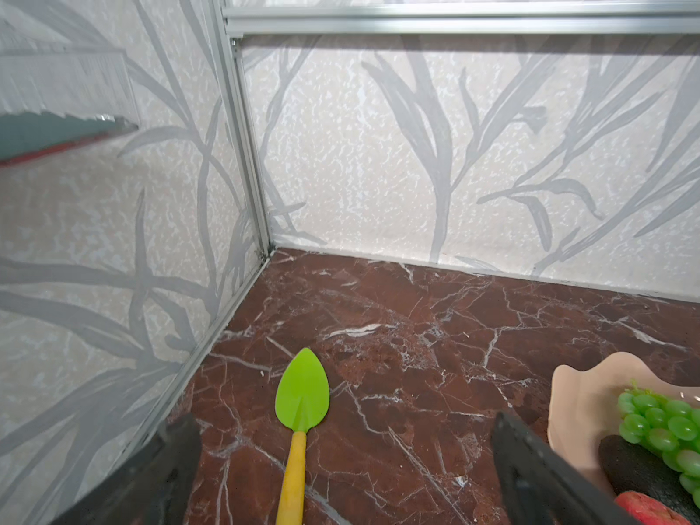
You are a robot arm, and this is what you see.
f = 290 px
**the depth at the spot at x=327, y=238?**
26.5 in.

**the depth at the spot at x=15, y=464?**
11.1 in.

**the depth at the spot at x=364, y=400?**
15.7 in.

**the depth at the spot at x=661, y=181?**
19.1 in.

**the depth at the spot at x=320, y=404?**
15.2 in.

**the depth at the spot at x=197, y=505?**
12.2 in.

